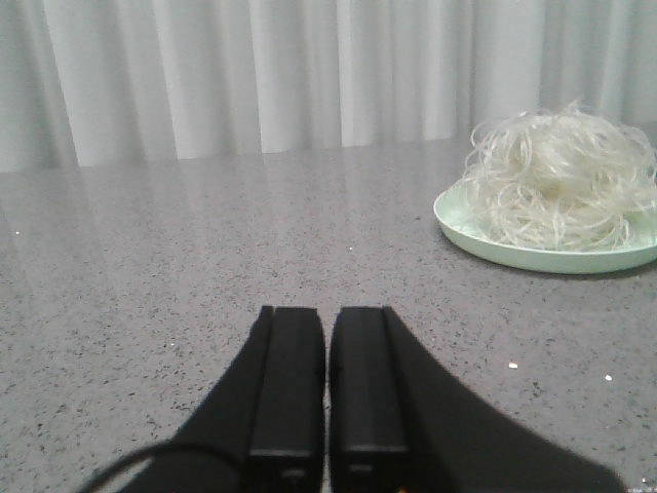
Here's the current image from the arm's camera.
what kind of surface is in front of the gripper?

it's a grey speckled surface, like a stone-look countertop.

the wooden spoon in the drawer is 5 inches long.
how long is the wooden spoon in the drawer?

5 inches

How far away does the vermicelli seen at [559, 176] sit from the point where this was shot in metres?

Maybe 0.36 metres.

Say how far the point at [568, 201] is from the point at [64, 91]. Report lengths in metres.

0.71 metres or so.

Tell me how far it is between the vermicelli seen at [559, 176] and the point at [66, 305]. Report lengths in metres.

0.36 metres

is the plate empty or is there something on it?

it's piled with stringy stuff

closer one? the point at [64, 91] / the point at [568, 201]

The point at [568, 201] is nearer the lens.

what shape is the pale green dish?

it's round and shallow with a curved rim.

